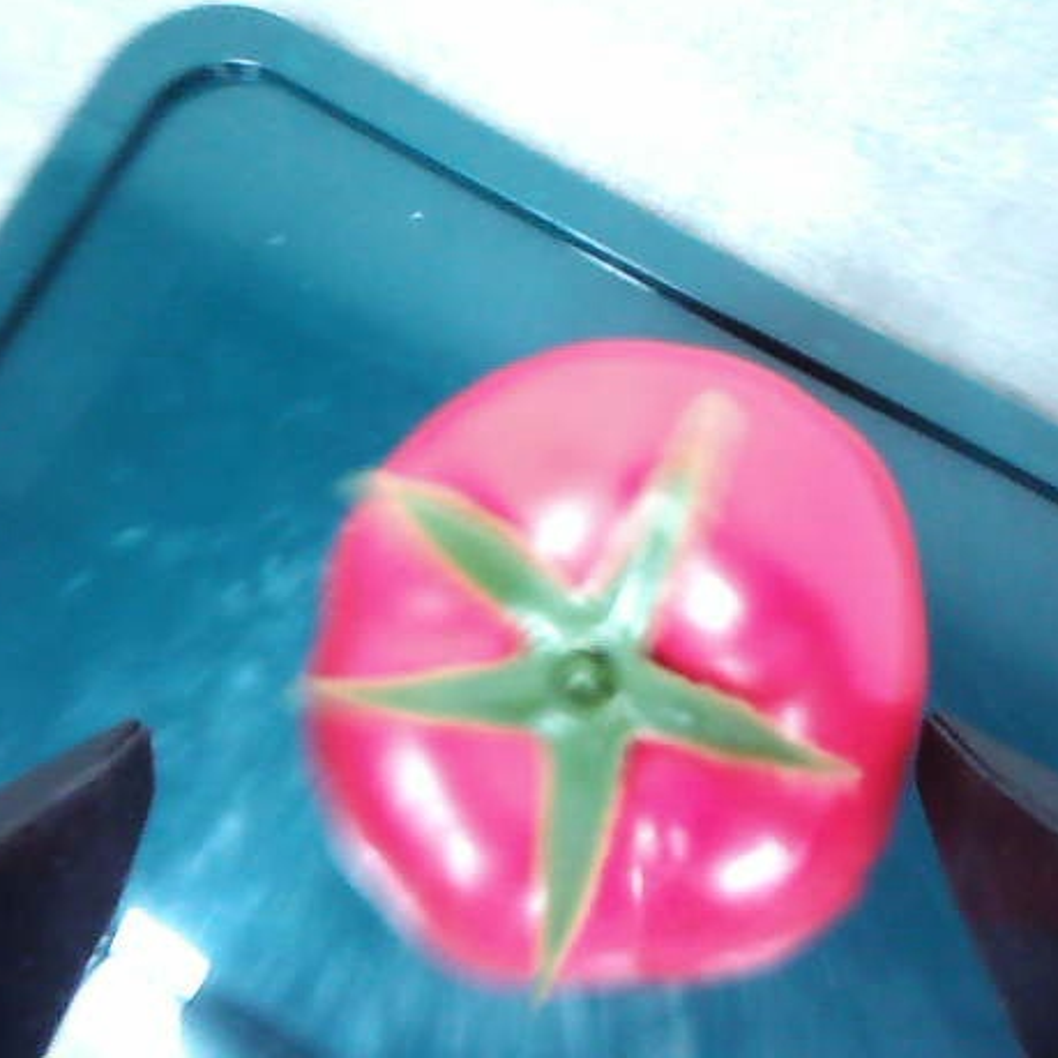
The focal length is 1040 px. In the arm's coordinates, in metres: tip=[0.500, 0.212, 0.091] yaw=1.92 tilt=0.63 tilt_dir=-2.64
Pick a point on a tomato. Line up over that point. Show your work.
Tomato: at (621, 669)
Spot straight below the gripper: (542, 751)
Offset right in the image ≈ 0.009 m
Offset up in the image ≈ 0.008 m
Image right, in the arm's axes = (cos(yaw), sin(yaw)) = (cos(1.92), sin(1.92)) = (-0.342, 0.940)
Image up, in the arm's axes = (-sin(yaw), cos(yaw)) = (-0.940, -0.342)
Move = offset right · image right + offset up · image up = 0.009 · (-0.342, 0.940) + 0.008 · (-0.940, -0.342) = (-0.011, 0.006) m
New position = tip + move = (0.500, 0.212) + (-0.011, 0.006) = (0.489, 0.218) m
Distance to move = √((-0.011)² + 0.006²) = 0.013 m
Lined up to begin with (within 0.02 m)? 0.013 < 0.02, so yes
